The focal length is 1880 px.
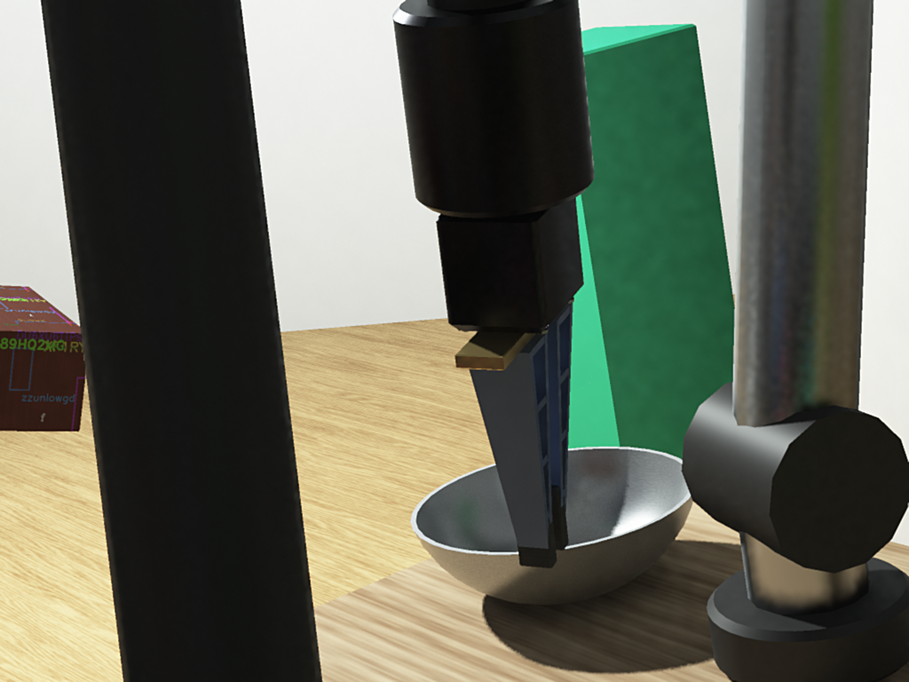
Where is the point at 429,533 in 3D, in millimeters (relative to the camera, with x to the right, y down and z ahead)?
(-15, 116, 1131)

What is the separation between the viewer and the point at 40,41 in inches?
179.37

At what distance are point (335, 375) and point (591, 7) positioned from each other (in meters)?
0.978

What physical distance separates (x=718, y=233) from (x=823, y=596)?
1875mm

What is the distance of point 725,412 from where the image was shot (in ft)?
3.130

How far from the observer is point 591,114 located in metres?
2.611

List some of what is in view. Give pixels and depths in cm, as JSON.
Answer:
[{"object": "bowl", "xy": [593, 513], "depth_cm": 117.8}]

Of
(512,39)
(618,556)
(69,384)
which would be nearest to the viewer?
(512,39)

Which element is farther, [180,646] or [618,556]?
[618,556]

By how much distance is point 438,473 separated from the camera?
131.72 inches

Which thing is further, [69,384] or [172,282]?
[69,384]

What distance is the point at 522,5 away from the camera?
2.292ft

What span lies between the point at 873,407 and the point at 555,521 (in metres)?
1.377

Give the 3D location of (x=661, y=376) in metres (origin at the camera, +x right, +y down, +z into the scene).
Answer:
(0.302, 0.051, 2.742)

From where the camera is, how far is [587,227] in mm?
2629

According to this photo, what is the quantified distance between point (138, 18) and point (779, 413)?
0.572 m

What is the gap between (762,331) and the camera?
91.5 cm

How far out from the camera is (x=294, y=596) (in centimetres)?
41.5
